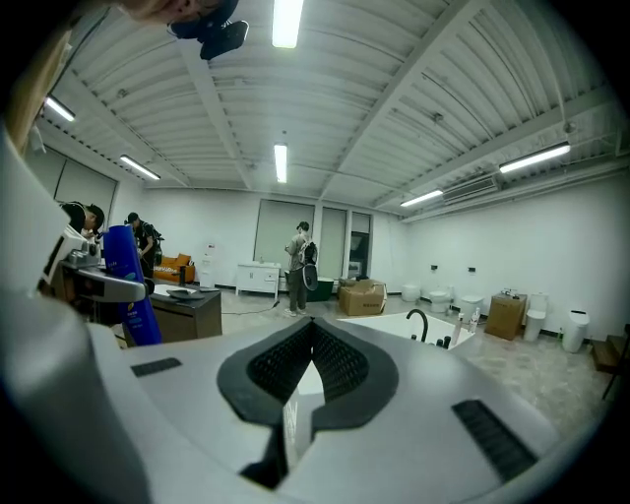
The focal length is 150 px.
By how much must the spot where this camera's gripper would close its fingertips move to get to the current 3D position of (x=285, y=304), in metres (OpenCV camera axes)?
(-0.604, 1.171, 2.974)

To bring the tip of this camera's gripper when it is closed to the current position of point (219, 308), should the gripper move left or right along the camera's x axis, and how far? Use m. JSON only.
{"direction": "left", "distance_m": 0.829}

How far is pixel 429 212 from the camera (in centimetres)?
338.8

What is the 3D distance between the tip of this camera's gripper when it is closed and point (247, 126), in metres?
2.601

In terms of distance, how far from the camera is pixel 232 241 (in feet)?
12.271

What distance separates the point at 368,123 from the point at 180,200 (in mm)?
5100

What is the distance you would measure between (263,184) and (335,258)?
9.415 feet

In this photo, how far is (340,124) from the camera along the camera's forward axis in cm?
164.3

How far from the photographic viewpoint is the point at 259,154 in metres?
2.387

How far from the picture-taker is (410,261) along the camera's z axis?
4.397m

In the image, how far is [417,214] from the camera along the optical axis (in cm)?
400.0

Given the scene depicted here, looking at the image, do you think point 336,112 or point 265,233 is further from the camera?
point 265,233

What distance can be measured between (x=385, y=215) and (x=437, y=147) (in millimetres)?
2927

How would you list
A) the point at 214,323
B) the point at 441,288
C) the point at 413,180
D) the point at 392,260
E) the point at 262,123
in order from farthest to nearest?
the point at 392,260
the point at 441,288
the point at 413,180
the point at 262,123
the point at 214,323

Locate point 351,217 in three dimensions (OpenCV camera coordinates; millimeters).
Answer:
(1157, -958, 4438)

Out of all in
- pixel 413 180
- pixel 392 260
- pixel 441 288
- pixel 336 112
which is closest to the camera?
pixel 336 112

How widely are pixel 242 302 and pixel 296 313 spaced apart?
1203 mm

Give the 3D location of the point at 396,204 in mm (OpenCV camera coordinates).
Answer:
(2457, -1319, 4041)

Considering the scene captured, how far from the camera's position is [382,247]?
173.11 inches

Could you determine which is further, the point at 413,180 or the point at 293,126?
the point at 413,180

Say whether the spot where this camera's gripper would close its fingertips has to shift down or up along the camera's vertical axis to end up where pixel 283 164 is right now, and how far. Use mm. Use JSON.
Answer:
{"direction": "up", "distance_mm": 1407}

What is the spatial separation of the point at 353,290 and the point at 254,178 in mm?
3498

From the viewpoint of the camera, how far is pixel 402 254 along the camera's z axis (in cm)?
448.2

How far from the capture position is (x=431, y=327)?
117.1cm

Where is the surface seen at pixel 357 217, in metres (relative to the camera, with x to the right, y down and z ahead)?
(1.359, -0.973, 4.483)

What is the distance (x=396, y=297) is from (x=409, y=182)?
3.243m
